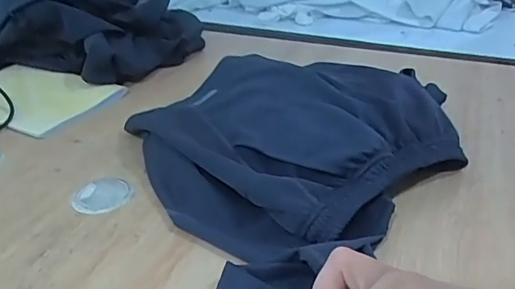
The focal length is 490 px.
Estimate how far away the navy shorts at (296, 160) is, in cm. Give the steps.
Endpoints: (125, 129), (466, 165)
Physical size ≈ 45.4 cm
Size in pixels = √((466 − 125)² + (165 − 129)²) = 343 px
Depth = focal length × physical size / size in pixels = 490 × 45.4 / 343 = 64.9 cm
